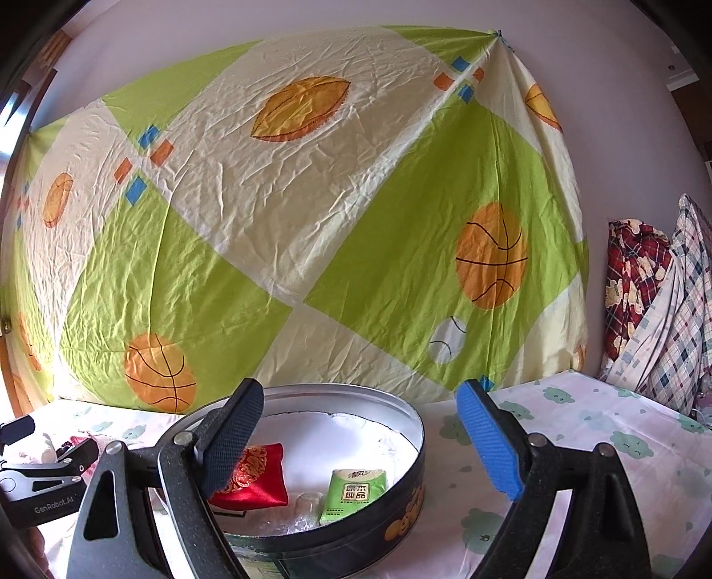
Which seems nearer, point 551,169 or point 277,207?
point 277,207

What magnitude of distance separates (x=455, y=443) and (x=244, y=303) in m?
0.32

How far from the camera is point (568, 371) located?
1.317 feet

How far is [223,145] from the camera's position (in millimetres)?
308

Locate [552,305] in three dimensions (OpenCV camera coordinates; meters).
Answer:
(0.330, -0.002, 0.381)

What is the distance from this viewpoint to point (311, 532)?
0.11m

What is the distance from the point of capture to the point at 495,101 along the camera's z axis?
35.0 centimetres

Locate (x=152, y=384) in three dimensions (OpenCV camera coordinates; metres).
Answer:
(-0.340, 0.128, 0.342)

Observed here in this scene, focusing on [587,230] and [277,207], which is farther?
[587,230]

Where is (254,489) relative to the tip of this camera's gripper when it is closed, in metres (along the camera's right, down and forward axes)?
(-0.080, 0.101, 0.032)

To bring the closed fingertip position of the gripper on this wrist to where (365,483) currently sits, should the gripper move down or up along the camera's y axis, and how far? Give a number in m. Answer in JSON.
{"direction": "down", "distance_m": 0.112}

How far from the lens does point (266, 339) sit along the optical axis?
364 mm

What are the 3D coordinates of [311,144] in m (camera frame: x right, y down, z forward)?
(-0.066, -0.223, 0.324)

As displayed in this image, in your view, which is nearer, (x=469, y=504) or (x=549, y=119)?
(x=469, y=504)

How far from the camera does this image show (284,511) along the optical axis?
0.548 ft

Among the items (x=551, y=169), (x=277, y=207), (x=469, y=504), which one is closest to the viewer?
(x=469, y=504)

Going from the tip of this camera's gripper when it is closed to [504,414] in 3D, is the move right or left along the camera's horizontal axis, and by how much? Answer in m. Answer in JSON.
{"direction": "right", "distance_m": 0.050}

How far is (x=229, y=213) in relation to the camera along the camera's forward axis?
0.32 meters

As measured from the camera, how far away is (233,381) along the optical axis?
1.220 ft

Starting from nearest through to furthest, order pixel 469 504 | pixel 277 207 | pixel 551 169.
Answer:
pixel 469 504 → pixel 277 207 → pixel 551 169

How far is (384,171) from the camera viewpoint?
0.34 m

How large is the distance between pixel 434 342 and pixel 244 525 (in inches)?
13.29

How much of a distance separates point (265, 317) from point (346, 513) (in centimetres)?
26.3

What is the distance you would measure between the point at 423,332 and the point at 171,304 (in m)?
0.37

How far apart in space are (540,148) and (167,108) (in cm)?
66.1

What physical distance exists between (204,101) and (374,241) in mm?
368

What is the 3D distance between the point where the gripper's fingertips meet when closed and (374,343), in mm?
265
